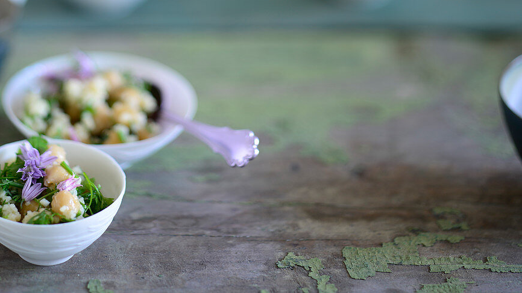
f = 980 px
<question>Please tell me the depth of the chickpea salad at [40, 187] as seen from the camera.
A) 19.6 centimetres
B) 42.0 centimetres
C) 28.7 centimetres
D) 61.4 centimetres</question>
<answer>D</answer>
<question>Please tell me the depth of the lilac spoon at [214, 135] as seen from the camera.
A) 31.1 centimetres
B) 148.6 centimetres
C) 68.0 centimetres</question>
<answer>C</answer>
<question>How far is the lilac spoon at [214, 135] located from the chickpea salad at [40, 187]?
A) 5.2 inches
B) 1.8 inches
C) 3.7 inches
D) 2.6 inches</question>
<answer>A</answer>
